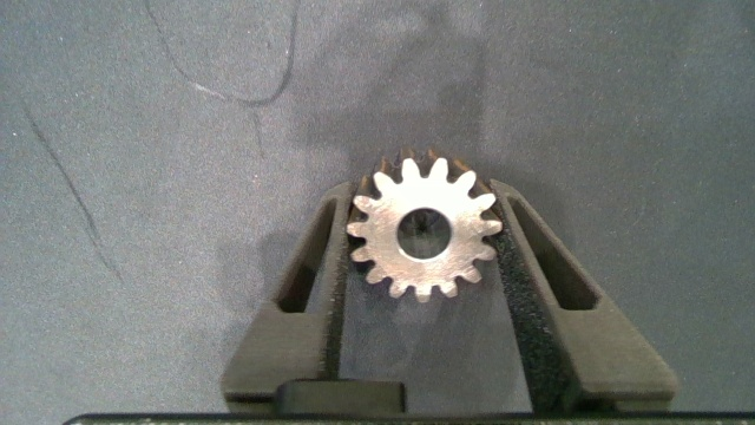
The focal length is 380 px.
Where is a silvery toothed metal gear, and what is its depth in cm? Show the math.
Position in the image: (428, 195)
Endpoints: (411, 286), (440, 157)
Apparent size = sqrt((440 - 411)**2 + (286 - 157)**2) = 132 px
True size ~ 3.7 cm
Distance from the camera = focal length * true size / apparent size = 380 * 3.7 / 132 = 10.7 cm
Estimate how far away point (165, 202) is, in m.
0.129
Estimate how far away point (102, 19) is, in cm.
11.2
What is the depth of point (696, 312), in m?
0.136
